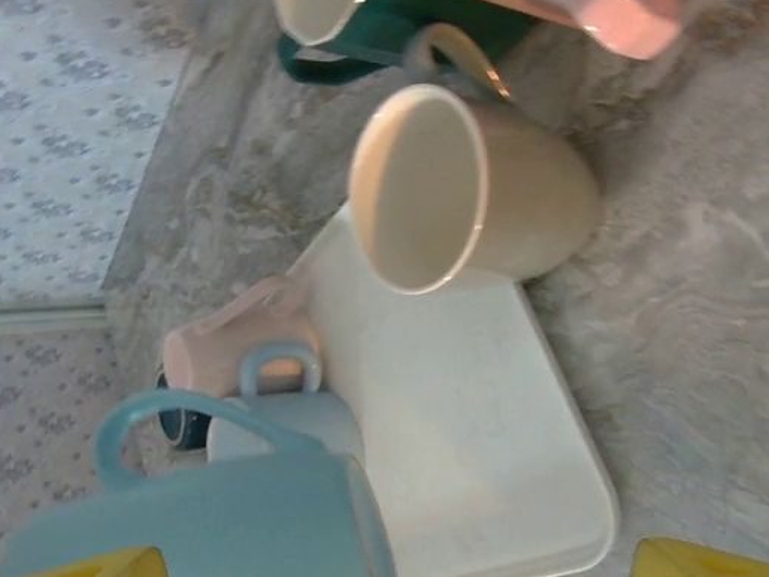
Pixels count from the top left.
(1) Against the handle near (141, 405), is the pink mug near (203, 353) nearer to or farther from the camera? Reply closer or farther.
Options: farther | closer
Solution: farther
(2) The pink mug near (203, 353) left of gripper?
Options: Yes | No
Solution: Yes
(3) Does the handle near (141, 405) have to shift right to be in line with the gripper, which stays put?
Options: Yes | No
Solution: Yes
